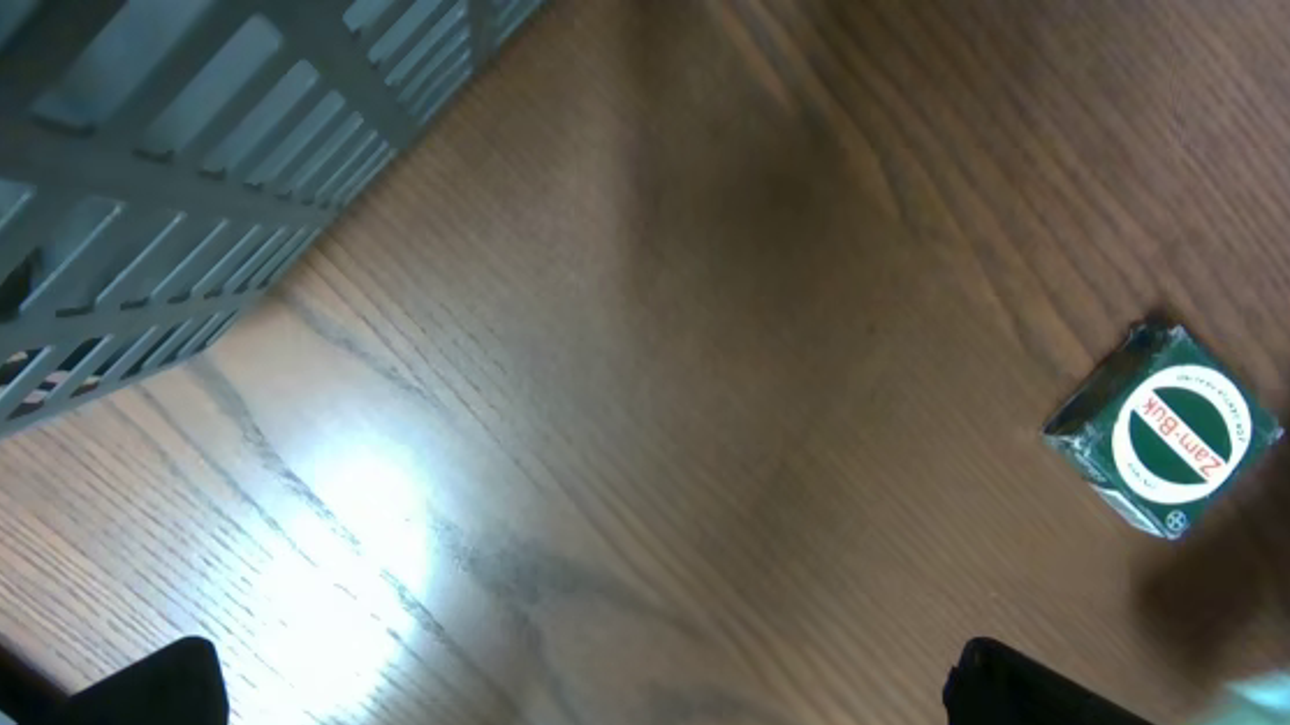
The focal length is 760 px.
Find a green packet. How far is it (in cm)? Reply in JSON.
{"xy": [1159, 429], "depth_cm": 30.1}
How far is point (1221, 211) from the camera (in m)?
0.308
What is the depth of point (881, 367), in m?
0.312
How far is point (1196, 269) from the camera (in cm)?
31.2
